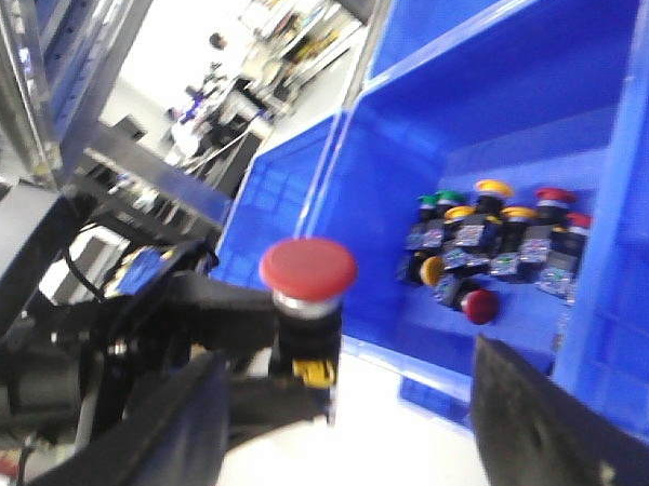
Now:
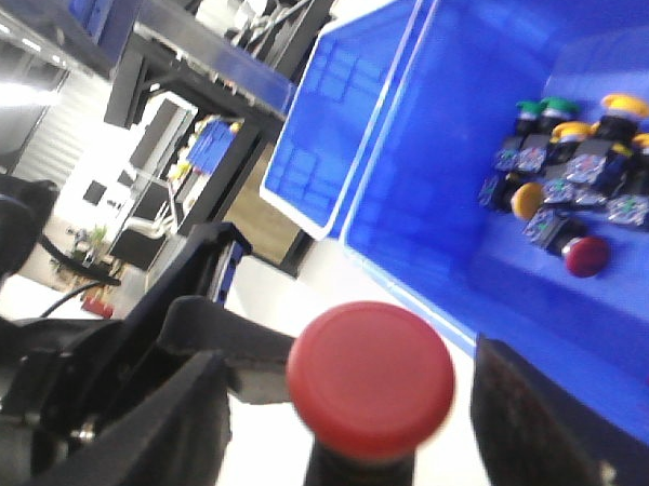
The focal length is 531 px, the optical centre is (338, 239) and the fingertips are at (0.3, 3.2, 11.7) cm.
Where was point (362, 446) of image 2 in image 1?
[304, 292]
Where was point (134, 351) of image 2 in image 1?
[142, 310]
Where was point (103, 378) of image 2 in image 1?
[124, 321]
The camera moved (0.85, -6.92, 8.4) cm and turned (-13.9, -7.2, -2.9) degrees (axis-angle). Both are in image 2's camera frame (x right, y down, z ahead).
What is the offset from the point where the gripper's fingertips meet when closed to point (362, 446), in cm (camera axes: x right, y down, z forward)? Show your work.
Same point in image 1: (304, 292)
Lens distortion: small
With the camera's turn undone = (304, 292) rotated by (13.9, 7.2, 2.9) degrees = (372, 162)
Shift in y = 162 - 446 = -284 px
Pixels from centre = 162 - 239 = -77 px
Depth = (focal length × move down - pixels from centre × move ahead) / shift = (531 × (-6.92) - (-77) × 8.4) / (-284) = (-3674.52 - (-646.8)) / (-284) = -3027.72 / (-284) = 10.7 cm
Right of the camera = (x - centre x) × depth / focal length = (362 - 338) × 10.7 / 531 = 0.5 cm
Down from the camera = (y - centre y) × depth / focal length = (446 - 239) × 10.7 / 531 = 4.2 cm
From the fingertips = (right, down, depth) - fingertips = (0.5, 4.2, 10.7) - (0.3, 3.2, 11.7) = (0.2, 1.0, -1.0) cm
Would closing now pinch that exact spot? yes
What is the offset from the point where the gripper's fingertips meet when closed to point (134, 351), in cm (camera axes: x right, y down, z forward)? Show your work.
Same point in image 1: (142, 310)
Lens distortion: small
With the camera's turn undone = (142, 310) rotated by (13.9, 7.2, 2.9) degrees = (215, 172)
Shift in y = 172 - 351 = -179 px
Pixels from centre = 172 - 239 = -67 px
Depth = (focal length × move down - pixels from centre × move ahead) / shift = (531 × (-6.92) - (-67) × 8.4) / (-179) = (-3674.52 - (-562.8)) / (-179) = -3111.72 / (-179) = 17.4 cm
Right of the camera = (x - centre x) × depth / focal length = (134 - 338) × 17.4 / 531 = -6.7 cm
Down from the camera = (y - centre y) × depth / focal length = (351 - 239) × 17.4 / 531 = 3.7 cm
From the fingertips = (right, down, depth) - fingertips = (-6.7, 3.7, 17.4) - (0.3, 3.2, 11.7) = (-7.0, 0.5, 5.7) cm
Would closing now pinch that exact spot? no
